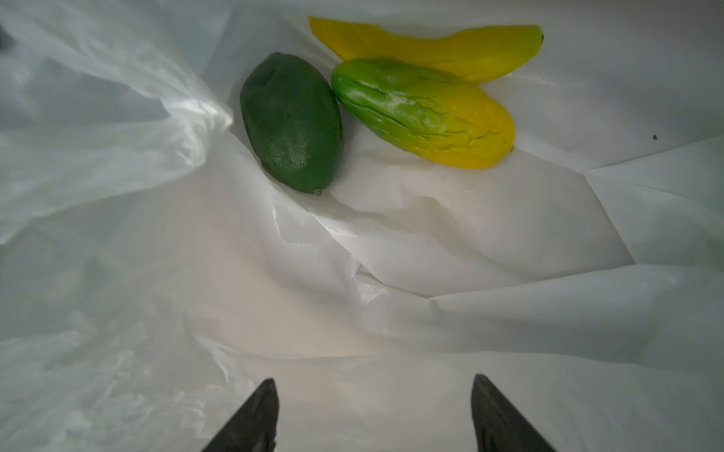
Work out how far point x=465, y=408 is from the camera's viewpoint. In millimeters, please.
185 mm.
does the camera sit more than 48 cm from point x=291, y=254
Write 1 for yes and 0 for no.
0
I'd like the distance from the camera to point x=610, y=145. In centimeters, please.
19.1 cm.
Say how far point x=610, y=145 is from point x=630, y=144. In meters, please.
0.012 m.
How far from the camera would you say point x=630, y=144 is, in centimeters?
18.9 cm.
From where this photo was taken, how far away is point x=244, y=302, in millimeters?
219 mm.
